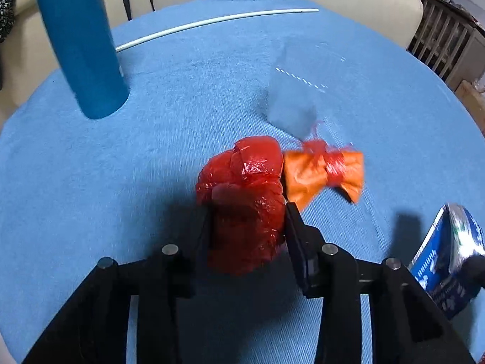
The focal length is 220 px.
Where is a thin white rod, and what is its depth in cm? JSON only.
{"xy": [289, 10], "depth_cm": 40.8}
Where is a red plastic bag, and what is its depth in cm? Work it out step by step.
Location: (240, 180)
Edge pixels: (213, 207), (284, 204)
Apparent span = √((284 − 213)² + (207 − 204)²) = 71 px
Actual span ≈ 3.5 cm
Distance = focal length × actual span ÷ apparent span = 220 × 3.5 ÷ 71 = 10.8 cm
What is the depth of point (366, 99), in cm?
24.6
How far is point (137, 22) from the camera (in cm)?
34.6
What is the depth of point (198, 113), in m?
0.206
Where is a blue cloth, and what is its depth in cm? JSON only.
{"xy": [76, 190], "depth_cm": 14.7}
